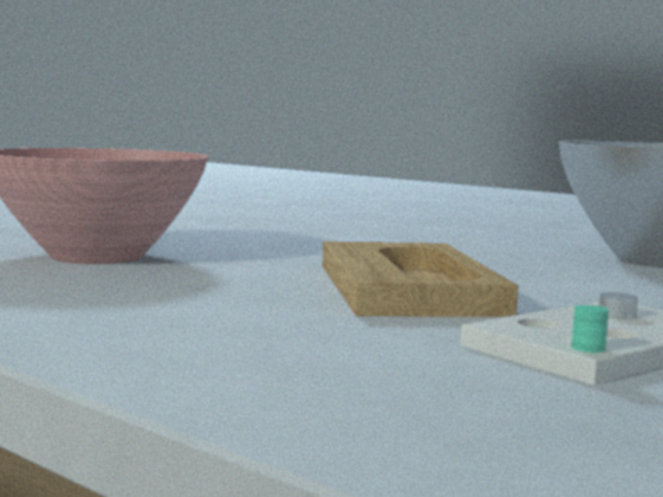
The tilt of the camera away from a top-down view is 82 degrees.
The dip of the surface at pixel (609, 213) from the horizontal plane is 57 degrees.
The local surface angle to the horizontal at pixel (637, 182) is 67 degrees.
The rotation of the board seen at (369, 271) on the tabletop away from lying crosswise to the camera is 83 degrees.
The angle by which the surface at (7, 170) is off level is 71 degrees.
